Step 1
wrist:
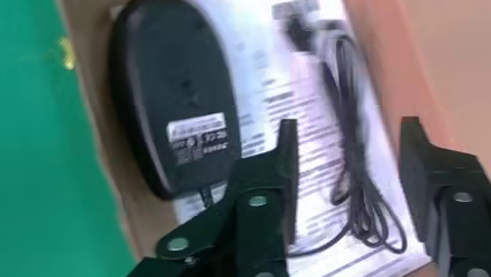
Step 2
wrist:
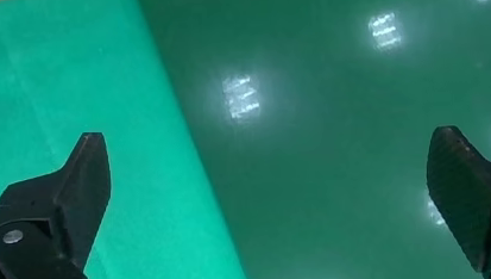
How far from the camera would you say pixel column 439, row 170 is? Roughly 14.9 cm.
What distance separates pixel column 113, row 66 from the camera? 37.4 cm.
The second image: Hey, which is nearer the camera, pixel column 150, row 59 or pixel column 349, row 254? That would be pixel column 150, row 59.
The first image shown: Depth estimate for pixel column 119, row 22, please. That's 26.7 cm.
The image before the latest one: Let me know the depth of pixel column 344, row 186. It's about 30.8 cm away.
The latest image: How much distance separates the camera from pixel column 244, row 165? It's about 43.8 cm away.
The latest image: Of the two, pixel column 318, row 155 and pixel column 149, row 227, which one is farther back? Pixel column 318, row 155 is further away.
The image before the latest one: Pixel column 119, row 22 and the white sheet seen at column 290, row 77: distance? Looks like 10.2 cm.
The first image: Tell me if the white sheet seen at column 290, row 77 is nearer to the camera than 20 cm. Nope
